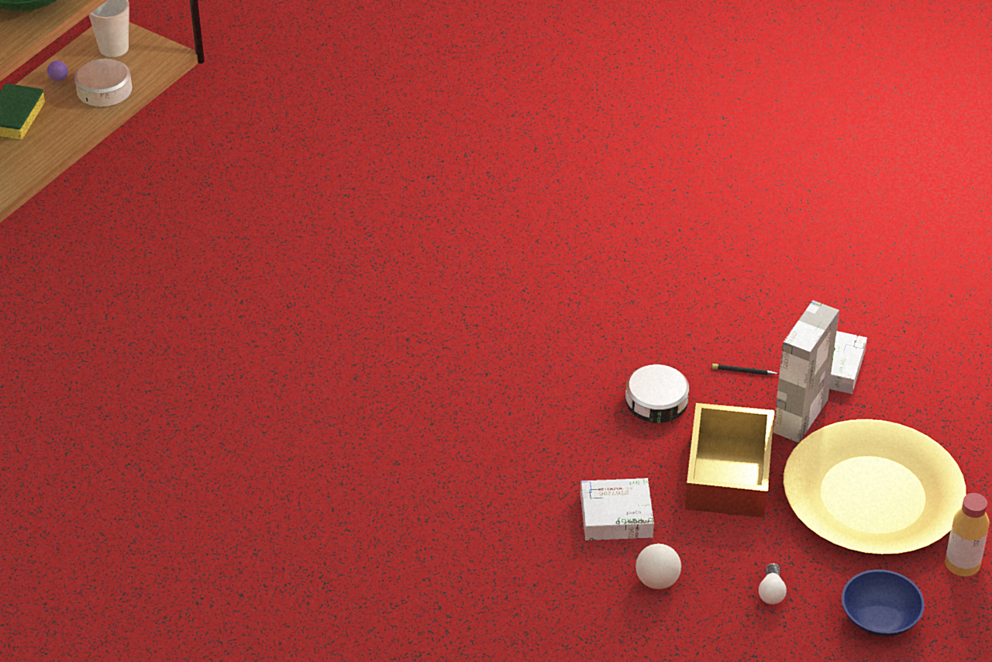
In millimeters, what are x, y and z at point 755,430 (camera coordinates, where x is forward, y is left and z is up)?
(3198, -345, -133)

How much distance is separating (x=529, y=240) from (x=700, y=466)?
503mm

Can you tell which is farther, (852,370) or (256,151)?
(256,151)

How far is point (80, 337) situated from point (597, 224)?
0.769m

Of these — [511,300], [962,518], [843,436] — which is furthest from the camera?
[511,300]

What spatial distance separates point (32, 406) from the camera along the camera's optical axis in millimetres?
3260

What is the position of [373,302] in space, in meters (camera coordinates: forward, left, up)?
(3.406, 0.174, 0.040)

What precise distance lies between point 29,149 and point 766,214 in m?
1.113

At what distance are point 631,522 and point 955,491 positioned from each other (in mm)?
429

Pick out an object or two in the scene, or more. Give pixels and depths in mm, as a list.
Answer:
- box (805, 370): 3113 mm
- pen (742, 369): 3298 mm

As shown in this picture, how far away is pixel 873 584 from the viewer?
3010 mm

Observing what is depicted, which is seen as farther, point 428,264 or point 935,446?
point 428,264

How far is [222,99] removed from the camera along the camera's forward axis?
3.741 meters

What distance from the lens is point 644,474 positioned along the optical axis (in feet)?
10.389

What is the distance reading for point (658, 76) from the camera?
377.9 cm

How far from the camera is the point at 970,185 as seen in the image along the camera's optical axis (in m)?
3.586

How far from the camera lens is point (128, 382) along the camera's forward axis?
329.3cm

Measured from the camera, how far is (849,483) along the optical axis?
3.148 meters
